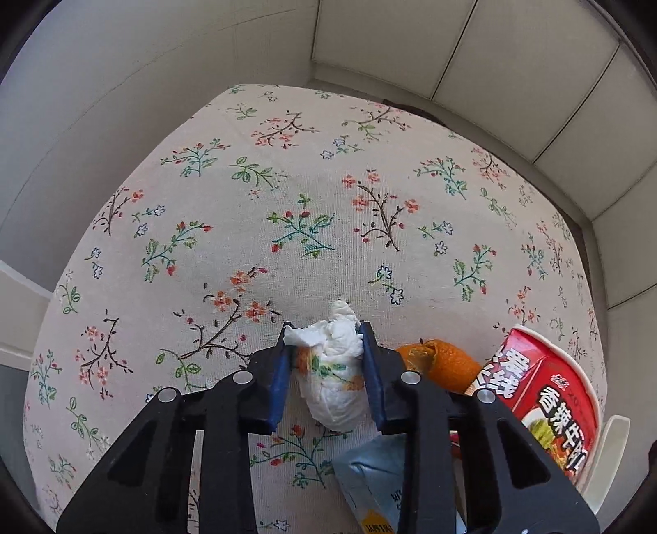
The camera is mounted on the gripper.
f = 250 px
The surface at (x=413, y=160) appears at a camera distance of 18 cm.
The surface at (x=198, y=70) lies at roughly 28 cm from the camera.
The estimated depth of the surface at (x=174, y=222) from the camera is 14 cm.
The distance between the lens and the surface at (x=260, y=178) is 16 cm.
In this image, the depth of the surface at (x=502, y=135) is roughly 57 cm.
